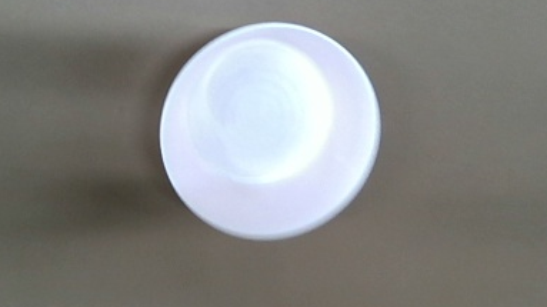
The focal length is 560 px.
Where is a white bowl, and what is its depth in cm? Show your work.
Pixel: (272, 123)
Edge pixels: (160, 131), (379, 131)
Span in pixels = 379 - 160 = 219 px
Real span ≈ 12.9 cm
Depth = focal length * real span / span in pixels = 560 * 12.9 / 219 = 33.0 cm
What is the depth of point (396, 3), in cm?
32.9
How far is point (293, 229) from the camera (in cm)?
33.6
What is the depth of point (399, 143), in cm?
35.2
